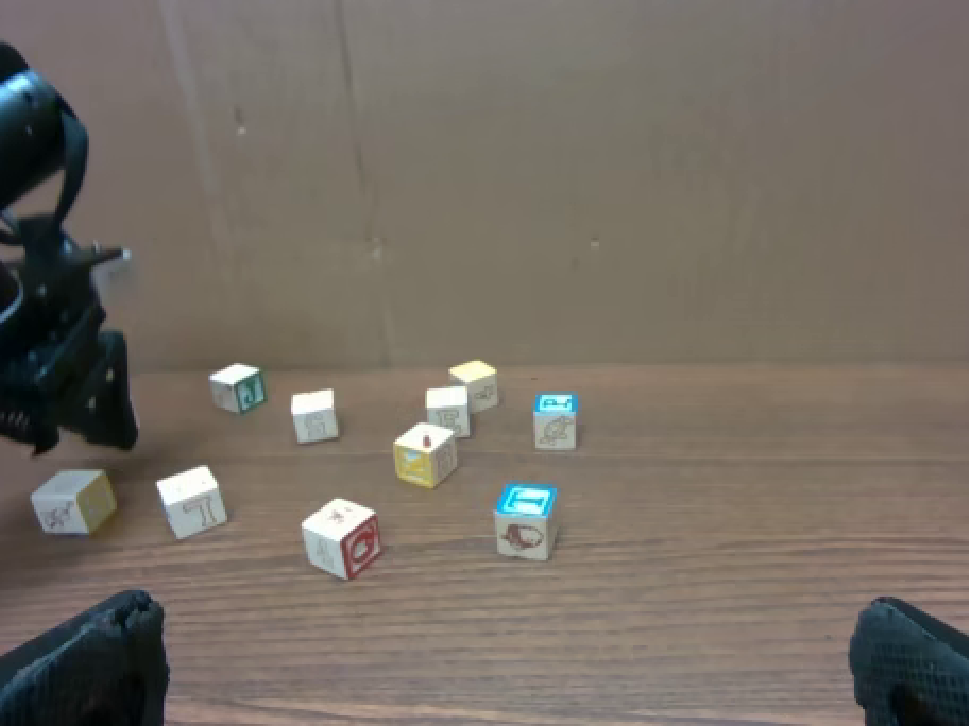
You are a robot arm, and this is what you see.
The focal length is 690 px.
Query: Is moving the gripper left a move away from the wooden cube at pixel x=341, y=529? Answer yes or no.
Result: no
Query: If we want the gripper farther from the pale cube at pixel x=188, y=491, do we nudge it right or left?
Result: right
